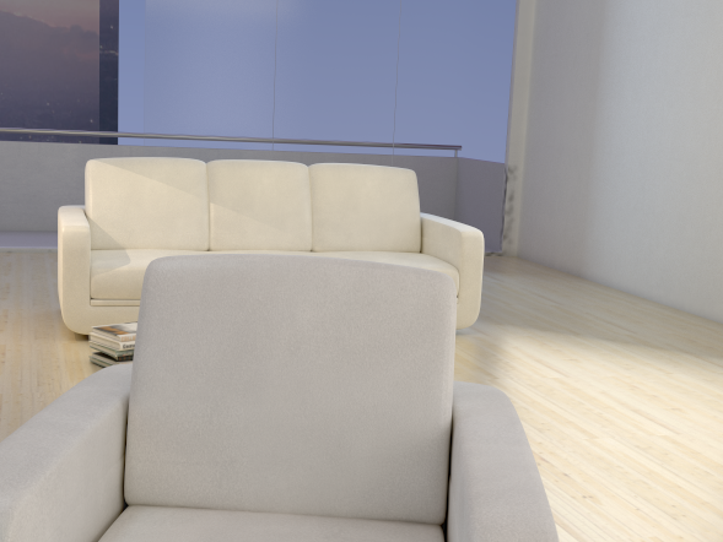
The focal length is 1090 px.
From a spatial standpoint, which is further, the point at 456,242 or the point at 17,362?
the point at 456,242

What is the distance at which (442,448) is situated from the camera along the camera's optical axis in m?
2.07

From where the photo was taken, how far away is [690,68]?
6.89m

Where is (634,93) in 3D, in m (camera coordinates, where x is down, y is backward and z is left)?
(-1.22, -7.52, -1.87)

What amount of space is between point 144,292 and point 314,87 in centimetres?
661

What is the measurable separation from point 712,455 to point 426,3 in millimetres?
5678

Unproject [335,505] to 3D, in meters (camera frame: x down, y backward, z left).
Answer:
(0.45, -2.06, 0.05)

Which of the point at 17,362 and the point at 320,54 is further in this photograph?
the point at 320,54

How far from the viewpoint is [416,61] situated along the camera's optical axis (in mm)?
8807

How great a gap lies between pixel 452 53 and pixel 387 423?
23.5ft

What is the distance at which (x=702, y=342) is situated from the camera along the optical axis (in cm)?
593

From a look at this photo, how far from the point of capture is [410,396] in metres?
2.07

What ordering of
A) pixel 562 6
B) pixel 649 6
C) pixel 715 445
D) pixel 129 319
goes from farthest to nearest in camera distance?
1. pixel 562 6
2. pixel 649 6
3. pixel 129 319
4. pixel 715 445

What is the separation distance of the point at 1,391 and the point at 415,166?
520 cm

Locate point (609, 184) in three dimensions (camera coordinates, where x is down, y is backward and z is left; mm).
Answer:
(-618, -7816, -1774)

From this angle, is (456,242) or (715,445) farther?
(456,242)

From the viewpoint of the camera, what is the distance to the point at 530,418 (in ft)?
13.9

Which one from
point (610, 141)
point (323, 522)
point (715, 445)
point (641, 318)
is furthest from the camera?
point (610, 141)

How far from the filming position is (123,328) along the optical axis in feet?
15.8

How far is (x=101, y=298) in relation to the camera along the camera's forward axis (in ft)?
17.1

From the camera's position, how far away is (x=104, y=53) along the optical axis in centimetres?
1552

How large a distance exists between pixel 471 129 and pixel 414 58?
2.51 feet

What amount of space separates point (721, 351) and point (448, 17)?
4146 mm
